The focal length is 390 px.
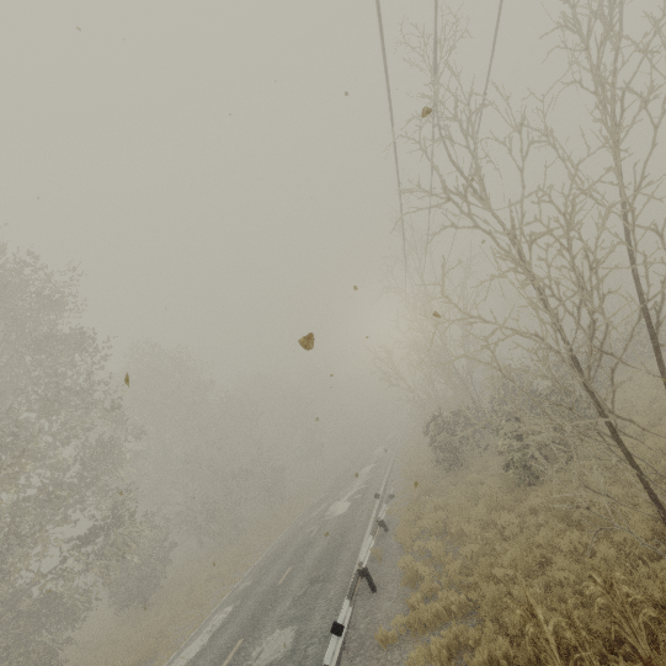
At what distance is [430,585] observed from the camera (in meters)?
9.62

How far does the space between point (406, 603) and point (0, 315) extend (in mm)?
16636

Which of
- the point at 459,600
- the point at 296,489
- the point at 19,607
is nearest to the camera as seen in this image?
the point at 459,600

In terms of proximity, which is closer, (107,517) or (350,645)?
(350,645)

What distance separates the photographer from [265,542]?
25628 mm

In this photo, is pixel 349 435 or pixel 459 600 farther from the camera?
pixel 349 435

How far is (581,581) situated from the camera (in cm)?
754

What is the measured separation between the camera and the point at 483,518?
12434 millimetres

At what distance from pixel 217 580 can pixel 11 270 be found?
18805 millimetres

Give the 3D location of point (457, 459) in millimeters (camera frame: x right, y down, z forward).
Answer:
(6209, 6391, 19220)

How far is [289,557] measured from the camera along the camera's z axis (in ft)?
60.1

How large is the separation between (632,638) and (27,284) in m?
19.5

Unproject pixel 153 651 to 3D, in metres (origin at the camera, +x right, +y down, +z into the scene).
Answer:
(-7.02, 12.55, 15.05)

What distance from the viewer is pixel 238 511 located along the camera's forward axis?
31504mm

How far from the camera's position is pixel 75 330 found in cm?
1586

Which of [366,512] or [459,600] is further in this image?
[366,512]

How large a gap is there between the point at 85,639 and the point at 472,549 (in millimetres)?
23130

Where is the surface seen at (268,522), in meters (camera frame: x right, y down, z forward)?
(-5.03, 15.13, 30.66)

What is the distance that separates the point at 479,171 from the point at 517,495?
10375mm

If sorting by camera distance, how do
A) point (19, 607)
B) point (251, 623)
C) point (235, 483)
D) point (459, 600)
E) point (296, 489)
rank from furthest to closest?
point (296, 489) → point (235, 483) → point (19, 607) → point (251, 623) → point (459, 600)
